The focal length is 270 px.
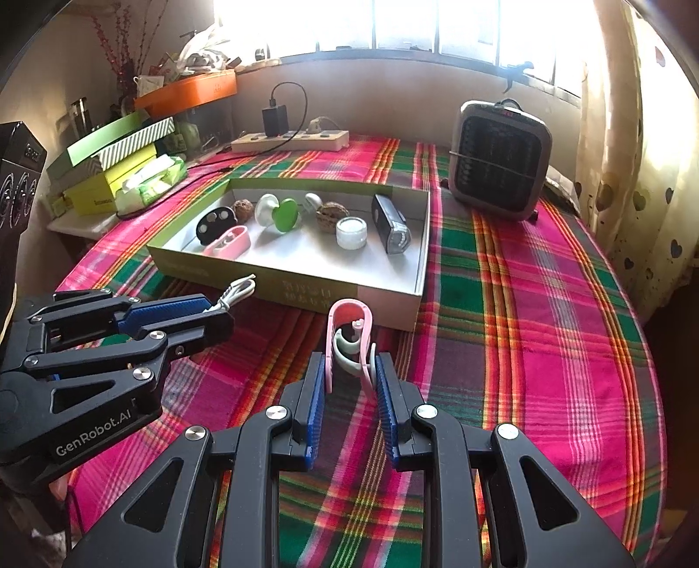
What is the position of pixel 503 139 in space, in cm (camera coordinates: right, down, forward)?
(16.5, -16.3, 21.7)

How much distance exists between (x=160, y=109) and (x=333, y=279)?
656mm

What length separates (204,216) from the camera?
24.6cm

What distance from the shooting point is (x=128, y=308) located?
107 millimetres

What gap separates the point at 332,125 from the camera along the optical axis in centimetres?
50.8

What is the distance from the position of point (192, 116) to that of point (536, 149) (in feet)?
2.19

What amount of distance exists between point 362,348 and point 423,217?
7.53 inches

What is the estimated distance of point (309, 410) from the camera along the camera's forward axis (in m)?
0.08

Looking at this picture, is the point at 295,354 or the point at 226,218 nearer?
the point at 295,354

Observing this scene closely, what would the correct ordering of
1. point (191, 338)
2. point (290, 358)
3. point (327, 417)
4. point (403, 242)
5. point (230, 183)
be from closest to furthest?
point (191, 338), point (327, 417), point (290, 358), point (403, 242), point (230, 183)

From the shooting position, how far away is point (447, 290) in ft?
0.66

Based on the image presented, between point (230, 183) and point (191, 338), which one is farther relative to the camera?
point (230, 183)

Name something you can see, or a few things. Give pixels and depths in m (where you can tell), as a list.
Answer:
- tissue pack (149, 179): 0.338 m
- curtain (629, 131)
- box (306, 291): 0.171 m

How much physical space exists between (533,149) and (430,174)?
0.18m

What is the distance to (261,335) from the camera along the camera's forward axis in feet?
0.58

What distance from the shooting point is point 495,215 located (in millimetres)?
280

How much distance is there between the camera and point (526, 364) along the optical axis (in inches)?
5.93

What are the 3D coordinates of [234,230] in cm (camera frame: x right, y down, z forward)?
(-10.8, -5.9, 23.6)
